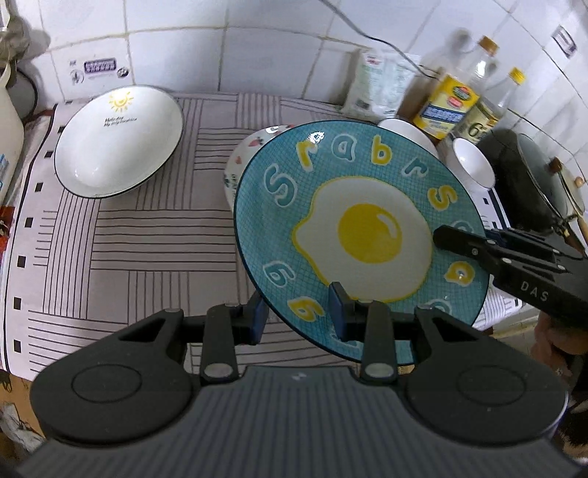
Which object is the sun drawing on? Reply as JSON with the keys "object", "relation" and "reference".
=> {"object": "sun drawing", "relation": "on", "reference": "white plate"}
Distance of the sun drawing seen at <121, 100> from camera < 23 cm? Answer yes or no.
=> no
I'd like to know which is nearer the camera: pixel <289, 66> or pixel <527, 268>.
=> pixel <527, 268>
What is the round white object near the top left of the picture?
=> A plate
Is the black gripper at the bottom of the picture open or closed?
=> The gripper is open.
